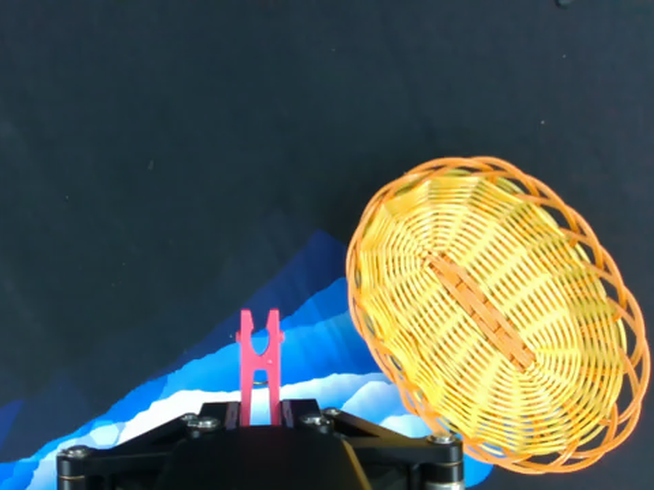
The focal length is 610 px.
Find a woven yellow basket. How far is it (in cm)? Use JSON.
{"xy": [496, 312], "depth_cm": 40.0}
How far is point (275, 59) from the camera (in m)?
0.374
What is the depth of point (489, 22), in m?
0.374
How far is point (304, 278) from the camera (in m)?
0.402
